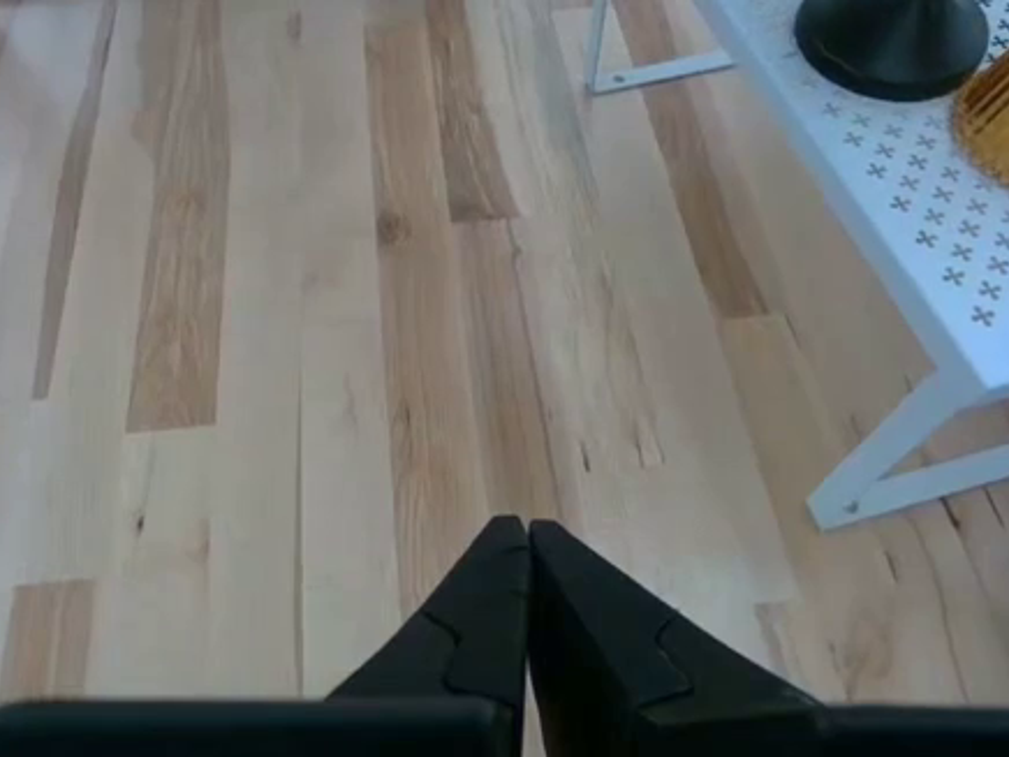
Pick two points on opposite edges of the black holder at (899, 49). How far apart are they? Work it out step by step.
Actual size ≈ 6.4 cm
Opposite edges: (801, 50), (984, 50)
Size in pixels = 984 - 801 = 183 px
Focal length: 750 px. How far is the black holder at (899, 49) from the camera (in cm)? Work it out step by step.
Depth = focal length × actual size / size in pixels = 750 × 6.4 / 183 = 26.2 cm
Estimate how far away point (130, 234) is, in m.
0.442
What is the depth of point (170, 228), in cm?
44.3
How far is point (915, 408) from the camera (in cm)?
25.5
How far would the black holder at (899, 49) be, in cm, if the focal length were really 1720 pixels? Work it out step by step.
Depth = focal length × actual size / size in pixels = 1720 × 6.4 / 183 = 60.2 cm
